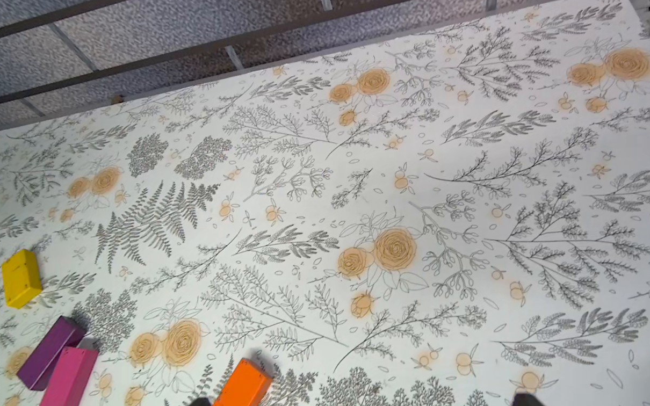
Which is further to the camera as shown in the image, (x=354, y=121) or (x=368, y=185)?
(x=354, y=121)

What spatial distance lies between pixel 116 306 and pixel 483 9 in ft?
1.797

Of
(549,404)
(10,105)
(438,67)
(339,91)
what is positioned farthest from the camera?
(10,105)

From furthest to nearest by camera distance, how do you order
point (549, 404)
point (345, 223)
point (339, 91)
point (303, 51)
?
point (303, 51), point (339, 91), point (345, 223), point (549, 404)

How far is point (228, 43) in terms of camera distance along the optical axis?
53.5cm

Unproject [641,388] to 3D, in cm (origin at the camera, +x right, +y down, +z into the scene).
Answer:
(21.7, 11.8, 22.5)

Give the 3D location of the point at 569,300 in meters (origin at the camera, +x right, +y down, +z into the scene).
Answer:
(0.191, 0.070, 0.262)

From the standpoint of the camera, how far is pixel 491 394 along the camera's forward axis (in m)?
0.252

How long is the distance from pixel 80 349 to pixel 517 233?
419 mm

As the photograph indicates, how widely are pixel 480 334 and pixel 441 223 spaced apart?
95 mm

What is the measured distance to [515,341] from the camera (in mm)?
262

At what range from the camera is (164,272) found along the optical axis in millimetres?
397

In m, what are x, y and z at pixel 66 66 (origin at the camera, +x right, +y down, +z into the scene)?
(-0.384, -0.191, 0.587)

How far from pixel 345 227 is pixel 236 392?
16.2 cm

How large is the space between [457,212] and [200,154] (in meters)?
0.315

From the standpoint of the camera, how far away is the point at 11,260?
459mm

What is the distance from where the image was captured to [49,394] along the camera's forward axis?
35.5 cm

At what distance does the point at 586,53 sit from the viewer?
0.356m

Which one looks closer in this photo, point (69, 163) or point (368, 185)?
point (368, 185)

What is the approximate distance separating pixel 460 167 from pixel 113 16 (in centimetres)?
49.1

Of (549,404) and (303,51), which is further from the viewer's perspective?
(303,51)

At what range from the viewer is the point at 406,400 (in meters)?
0.268

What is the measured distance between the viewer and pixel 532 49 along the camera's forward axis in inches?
14.98
